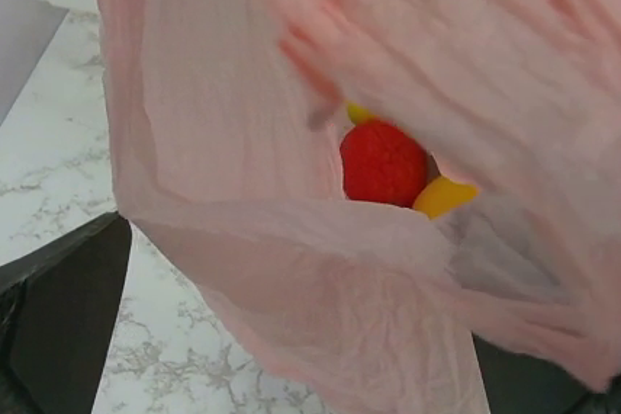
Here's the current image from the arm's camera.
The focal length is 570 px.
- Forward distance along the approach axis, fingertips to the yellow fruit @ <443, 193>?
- around 0.131 m
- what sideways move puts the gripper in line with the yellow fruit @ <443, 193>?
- right 0.097 m
